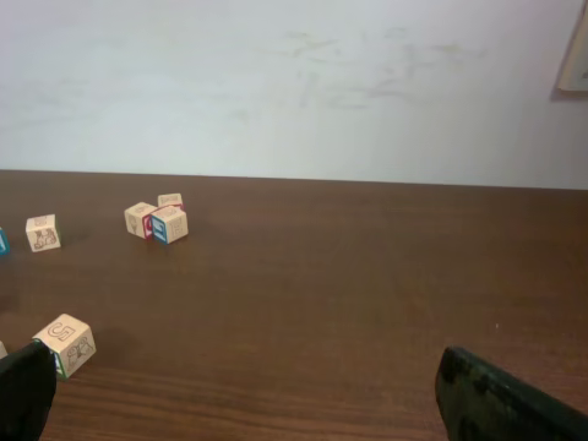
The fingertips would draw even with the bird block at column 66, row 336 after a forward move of 16.0 cm.
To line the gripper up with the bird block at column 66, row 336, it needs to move 13.3 cm to the left.
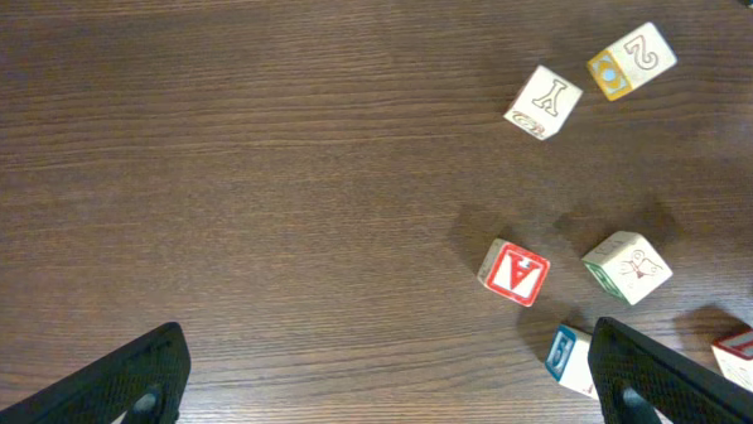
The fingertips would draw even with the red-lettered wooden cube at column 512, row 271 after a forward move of 12.7 cm.
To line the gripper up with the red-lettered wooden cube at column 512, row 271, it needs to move 7.2 cm to the right.
